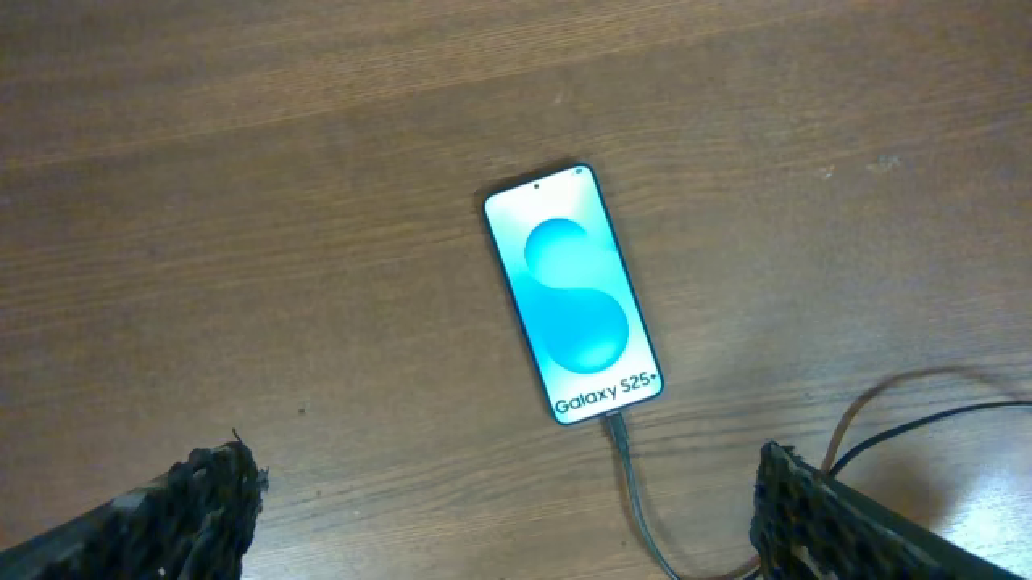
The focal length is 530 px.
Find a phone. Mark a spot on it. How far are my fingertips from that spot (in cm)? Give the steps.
Where the fingertips would meet: at (512, 476), depth ~ 9.5 cm
Phone: at (550, 226), depth ~ 33.7 cm
Forward = object depth - fingertip depth = 33.7 - 9.5 = 24.2 cm
Right of the fingertips ~ 2.2 cm
Down from the fingertips ~ -7.5 cm
Total distance = sqrt(forward**2 + right**2 + down**2) = sqrt(24.2**2 + 2.2**2 + (-7.5)**2) = 25.4 cm
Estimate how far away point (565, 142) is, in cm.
34.5
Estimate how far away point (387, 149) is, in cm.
34.5
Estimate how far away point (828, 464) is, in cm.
35.1
